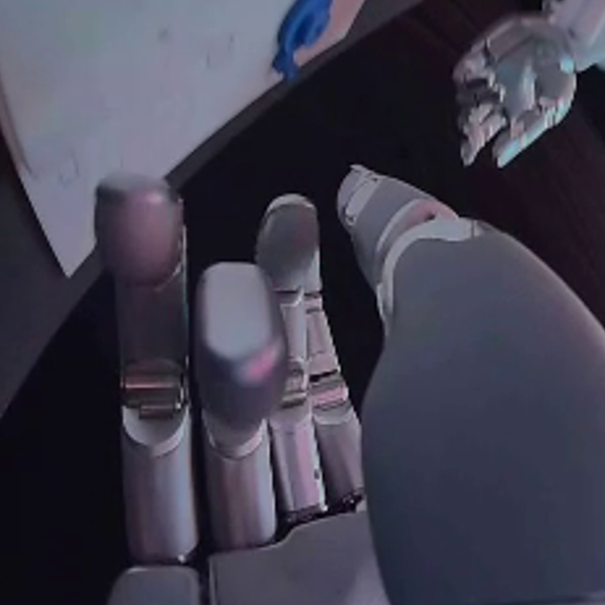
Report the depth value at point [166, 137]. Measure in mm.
244 millimeters
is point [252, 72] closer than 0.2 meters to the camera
No
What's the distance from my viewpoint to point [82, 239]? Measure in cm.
22.6 centimeters
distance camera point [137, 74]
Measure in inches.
6.7 inches
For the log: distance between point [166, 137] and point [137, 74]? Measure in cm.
7.5 centimeters
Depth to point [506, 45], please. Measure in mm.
297 millimeters
